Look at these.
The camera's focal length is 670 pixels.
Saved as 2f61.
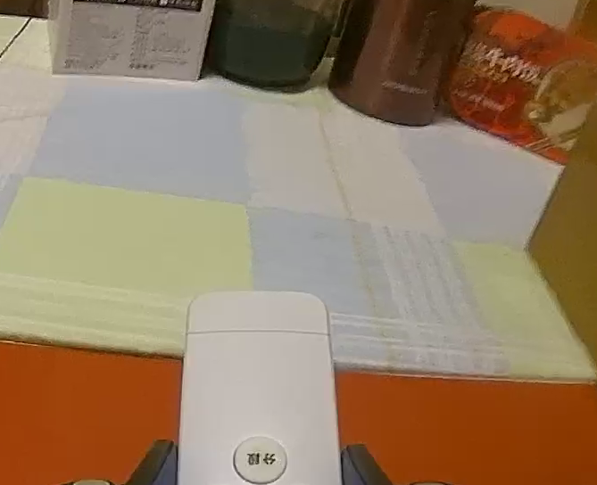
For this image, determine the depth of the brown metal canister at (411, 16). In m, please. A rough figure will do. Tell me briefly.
It's roughly 0.56 meters from the lens.
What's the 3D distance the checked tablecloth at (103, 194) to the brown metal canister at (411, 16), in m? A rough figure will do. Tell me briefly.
0.32 meters or so.
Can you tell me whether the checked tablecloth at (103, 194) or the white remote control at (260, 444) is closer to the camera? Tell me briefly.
Pretty sure it's the white remote control.
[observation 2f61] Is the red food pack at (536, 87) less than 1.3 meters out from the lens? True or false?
true
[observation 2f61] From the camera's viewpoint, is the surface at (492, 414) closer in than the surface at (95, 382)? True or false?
false
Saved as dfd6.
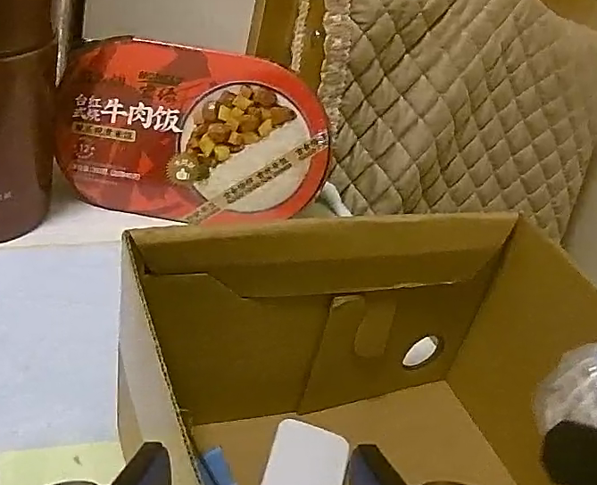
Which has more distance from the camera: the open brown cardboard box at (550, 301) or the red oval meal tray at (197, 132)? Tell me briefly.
The red oval meal tray is further away.
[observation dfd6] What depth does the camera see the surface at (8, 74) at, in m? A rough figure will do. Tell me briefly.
Roughly 0.38 meters from the viewpoint.
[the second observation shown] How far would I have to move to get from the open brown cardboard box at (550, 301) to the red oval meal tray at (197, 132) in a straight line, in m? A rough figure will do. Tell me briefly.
roughly 0.27 meters
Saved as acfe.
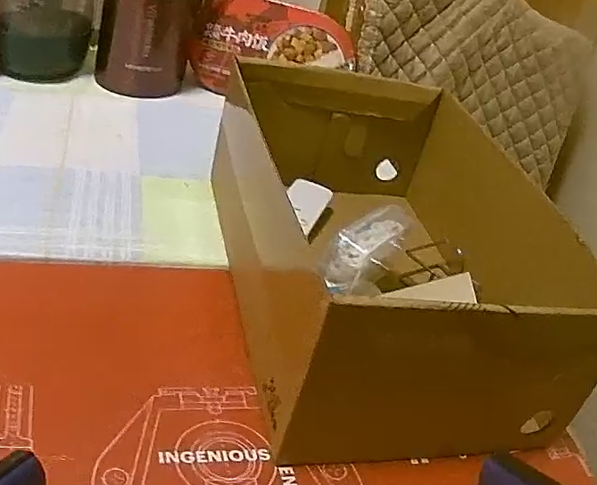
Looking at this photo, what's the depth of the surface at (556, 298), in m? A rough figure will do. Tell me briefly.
Estimated at 0.46 meters.
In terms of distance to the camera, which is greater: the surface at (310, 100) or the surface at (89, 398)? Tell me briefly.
The farther one is the surface at (310, 100).
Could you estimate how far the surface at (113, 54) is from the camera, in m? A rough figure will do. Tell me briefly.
0.74 meters, roughly.
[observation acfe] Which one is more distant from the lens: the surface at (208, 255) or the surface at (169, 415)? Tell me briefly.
It would be the surface at (208, 255).
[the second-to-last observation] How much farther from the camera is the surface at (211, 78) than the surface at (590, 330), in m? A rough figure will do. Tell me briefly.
0.16 meters farther.
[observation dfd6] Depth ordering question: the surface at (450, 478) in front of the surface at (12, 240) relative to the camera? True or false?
true
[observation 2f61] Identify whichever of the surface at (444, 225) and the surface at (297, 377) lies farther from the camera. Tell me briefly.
The surface at (444, 225), I'd say.
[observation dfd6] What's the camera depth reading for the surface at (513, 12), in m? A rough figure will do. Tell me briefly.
About 0.63 meters from the camera.
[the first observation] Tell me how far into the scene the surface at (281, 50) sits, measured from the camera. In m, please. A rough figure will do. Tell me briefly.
I'd estimate 0.58 meters.
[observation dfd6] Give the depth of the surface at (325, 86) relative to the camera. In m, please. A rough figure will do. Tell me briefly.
0.56 meters or so.
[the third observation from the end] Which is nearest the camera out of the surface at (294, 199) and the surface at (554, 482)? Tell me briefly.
The nearer one is the surface at (554, 482).
